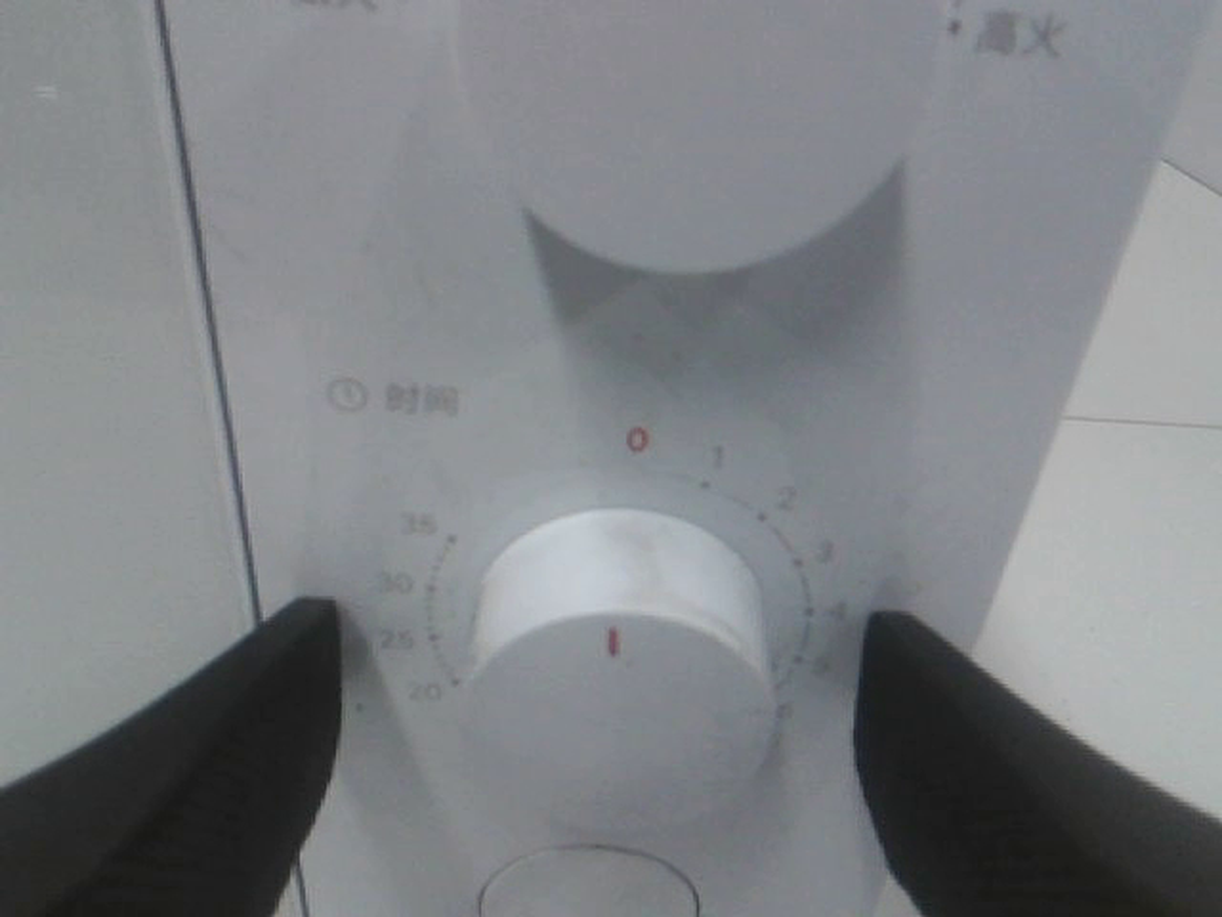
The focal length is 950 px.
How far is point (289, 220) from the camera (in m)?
0.10
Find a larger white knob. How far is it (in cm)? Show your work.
Location: (686, 134)
Edges: (489, 137), (907, 137)
Size in the image = 907 − 489 = 418 px
Actual size ≈ 3.3 cm
Depth = focal length × actual size / size in the image = 950 × 3.3 / 418 = 7.5 cm
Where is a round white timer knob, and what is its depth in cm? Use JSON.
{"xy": [623, 658], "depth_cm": 10.5}
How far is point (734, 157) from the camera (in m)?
0.08
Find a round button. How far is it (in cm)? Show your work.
Location: (583, 891)
Edges: (489, 880), (688, 880)
Size in the image = 688 − 489 = 199 px
Actual size ≈ 3.1 cm
Depth = focal length × actual size / size in the image = 950 × 3.1 / 199 = 14.8 cm
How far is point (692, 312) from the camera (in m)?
0.10
